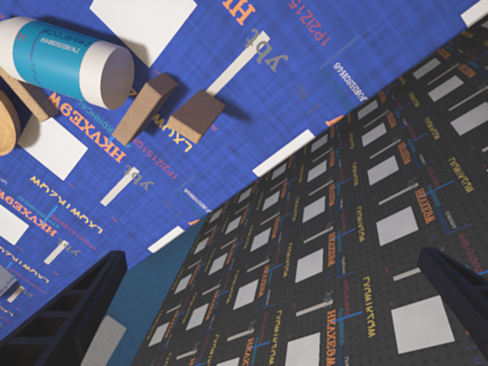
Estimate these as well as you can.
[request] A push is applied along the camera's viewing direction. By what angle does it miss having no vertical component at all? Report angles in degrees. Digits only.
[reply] 54
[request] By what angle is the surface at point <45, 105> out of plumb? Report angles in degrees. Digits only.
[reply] 0
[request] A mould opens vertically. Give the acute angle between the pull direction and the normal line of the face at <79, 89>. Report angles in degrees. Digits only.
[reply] 16
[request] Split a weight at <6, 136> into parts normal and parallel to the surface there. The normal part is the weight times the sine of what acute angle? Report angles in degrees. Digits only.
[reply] 53
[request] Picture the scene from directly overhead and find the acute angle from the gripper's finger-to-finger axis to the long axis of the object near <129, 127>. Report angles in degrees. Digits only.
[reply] 49
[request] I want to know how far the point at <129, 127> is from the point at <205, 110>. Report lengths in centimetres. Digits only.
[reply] 6
